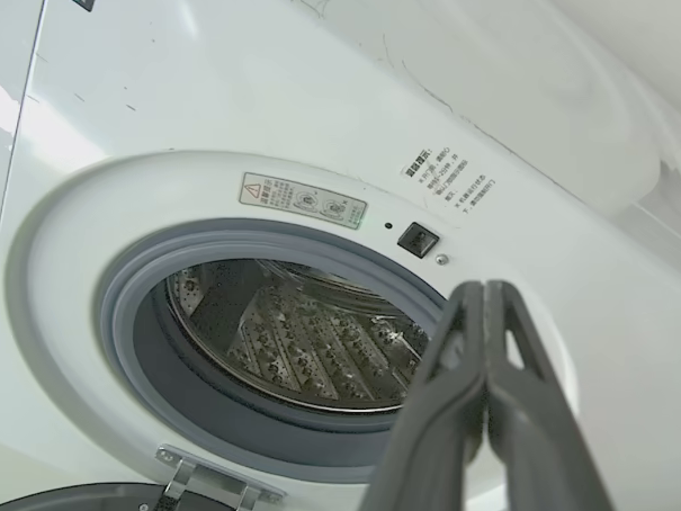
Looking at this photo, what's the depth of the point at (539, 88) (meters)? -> 0.41m
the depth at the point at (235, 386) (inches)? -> 26in
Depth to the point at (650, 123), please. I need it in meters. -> 0.56m
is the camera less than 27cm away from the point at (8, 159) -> no
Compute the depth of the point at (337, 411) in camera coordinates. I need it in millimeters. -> 687mm
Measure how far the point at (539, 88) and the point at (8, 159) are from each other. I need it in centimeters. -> 37cm
